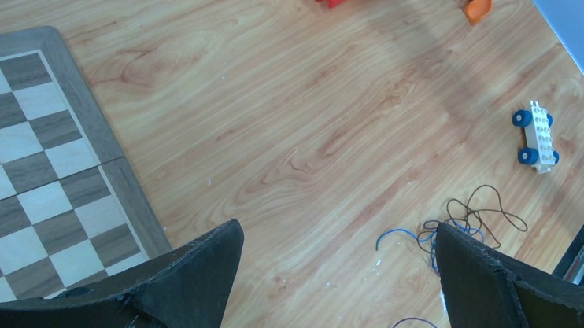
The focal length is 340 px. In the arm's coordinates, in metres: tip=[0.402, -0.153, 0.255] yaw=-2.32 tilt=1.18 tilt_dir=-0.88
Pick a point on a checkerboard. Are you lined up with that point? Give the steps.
Checkerboard: pixel (70, 243)
Spot straight below the gripper: (265, 259)
Error right in the picture ≈ -0.172 m
Error up in the picture ≈ 0.006 m
Picture right, in the arm's axes = (cos(yaw), sin(yaw)) = (cos(-2.32), sin(-2.32)) = (-0.681, -0.732)
Picture up, in the arm's axes = (-sin(yaw), cos(yaw)) = (0.732, -0.681)
Move = error right * picture right + error up * picture up = -0.172 * (-0.681, -0.732) + 0.006 * (0.732, -0.681) = (0.122, 0.122) m
New position = tip + move = (0.402, -0.153) + (0.122, 0.122) = (0.524, -0.031) m
Distance to move = sqrt(0.122^2 + 0.122^2) = 0.173 m
Lined up (within 0.02 m)? 0.173 >= 0.02, so no
